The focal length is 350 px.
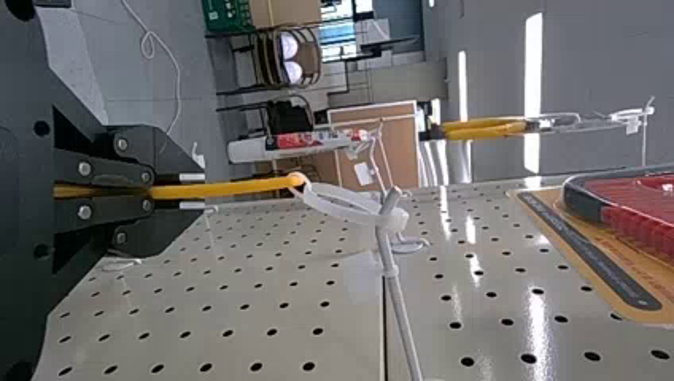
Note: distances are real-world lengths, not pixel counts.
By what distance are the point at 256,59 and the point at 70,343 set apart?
3.030m

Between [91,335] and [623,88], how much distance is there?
235.2cm

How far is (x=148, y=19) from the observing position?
2209 mm

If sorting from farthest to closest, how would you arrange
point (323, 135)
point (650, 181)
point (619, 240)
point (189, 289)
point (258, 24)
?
point (258, 24) → point (323, 135) → point (189, 289) → point (650, 181) → point (619, 240)

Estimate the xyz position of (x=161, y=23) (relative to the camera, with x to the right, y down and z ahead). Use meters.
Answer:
(-1.239, -1.138, 2.342)

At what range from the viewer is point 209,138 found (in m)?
2.835

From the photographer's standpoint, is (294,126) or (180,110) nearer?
(180,110)

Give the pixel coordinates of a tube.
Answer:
(293, 145)

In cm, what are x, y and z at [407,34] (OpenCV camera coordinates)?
(103.5, -246.0, 545.2)

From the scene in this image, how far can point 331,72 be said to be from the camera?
5.766 m

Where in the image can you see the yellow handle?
(239, 189)

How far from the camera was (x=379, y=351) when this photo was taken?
7.30 inches

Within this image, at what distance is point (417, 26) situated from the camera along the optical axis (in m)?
5.404

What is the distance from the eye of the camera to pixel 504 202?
39.5cm

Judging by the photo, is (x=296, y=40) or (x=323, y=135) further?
(x=296, y=40)

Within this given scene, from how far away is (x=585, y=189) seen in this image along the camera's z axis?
15.9 cm

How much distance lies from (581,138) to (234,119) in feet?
9.313

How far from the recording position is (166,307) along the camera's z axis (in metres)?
0.256

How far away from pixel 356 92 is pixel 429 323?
5.903 meters
